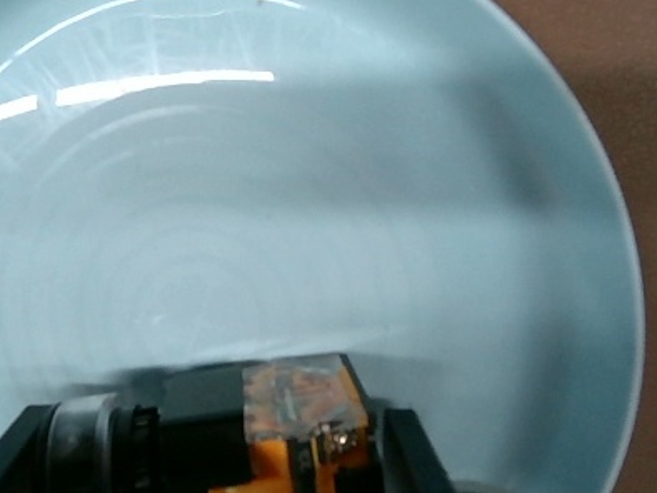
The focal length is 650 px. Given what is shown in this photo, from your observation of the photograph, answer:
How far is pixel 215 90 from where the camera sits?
13.8cm

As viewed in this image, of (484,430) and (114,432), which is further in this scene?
(484,430)

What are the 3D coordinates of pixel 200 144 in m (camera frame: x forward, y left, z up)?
(0.140, 0.028, 0.023)

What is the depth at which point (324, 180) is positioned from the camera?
0.142m

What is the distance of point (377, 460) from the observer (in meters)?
0.129

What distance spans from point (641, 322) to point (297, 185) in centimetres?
7.5

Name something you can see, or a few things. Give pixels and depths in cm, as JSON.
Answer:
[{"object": "orange switch", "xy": [255, 470], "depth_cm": 12.2}, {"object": "light blue plate", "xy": [224, 135], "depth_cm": 14.0}]

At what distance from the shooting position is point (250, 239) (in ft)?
0.477

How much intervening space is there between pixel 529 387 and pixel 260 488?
0.065m

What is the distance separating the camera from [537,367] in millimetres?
150

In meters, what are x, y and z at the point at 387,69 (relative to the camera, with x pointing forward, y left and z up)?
(0.136, -0.012, 0.037)

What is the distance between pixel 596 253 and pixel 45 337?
12.4cm

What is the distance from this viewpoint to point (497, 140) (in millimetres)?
139

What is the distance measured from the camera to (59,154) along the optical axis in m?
0.140

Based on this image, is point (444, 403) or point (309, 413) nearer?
point (309, 413)

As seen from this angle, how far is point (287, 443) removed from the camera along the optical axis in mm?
121

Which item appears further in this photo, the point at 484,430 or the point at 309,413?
the point at 484,430

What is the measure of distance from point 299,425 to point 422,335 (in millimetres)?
39
